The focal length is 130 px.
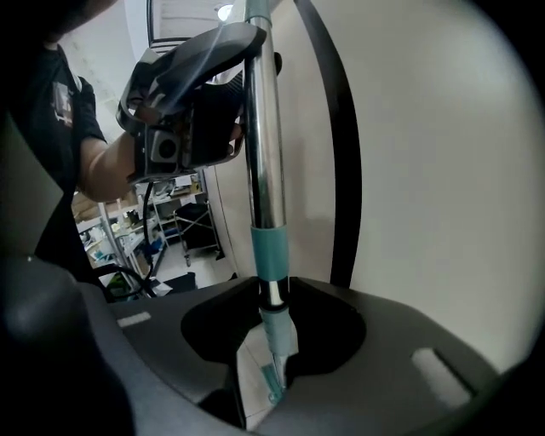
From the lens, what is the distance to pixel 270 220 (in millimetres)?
82

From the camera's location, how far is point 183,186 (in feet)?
7.182

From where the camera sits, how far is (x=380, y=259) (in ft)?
0.337

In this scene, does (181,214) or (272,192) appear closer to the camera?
(272,192)

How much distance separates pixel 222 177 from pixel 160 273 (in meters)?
1.873

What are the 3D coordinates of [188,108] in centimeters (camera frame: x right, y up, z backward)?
(-7.9, 10.0, -8.5)

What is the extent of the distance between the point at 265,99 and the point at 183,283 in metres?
1.524

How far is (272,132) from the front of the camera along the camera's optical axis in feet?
0.235

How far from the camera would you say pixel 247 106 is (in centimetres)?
6.7

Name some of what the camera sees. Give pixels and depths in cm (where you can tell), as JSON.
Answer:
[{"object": "teal joint", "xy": [274, 378]}, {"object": "teal collar", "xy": [270, 254], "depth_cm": 8.5}]

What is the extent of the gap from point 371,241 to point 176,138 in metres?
0.213

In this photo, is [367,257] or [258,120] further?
[367,257]

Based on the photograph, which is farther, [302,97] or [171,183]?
[171,183]

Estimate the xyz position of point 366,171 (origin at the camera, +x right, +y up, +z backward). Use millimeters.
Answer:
(82, 39, -96)

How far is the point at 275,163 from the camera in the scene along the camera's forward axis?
0.077 meters

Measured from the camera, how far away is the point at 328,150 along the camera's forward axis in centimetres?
13.3

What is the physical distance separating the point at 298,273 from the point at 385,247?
181mm

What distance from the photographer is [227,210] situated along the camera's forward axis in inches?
28.68
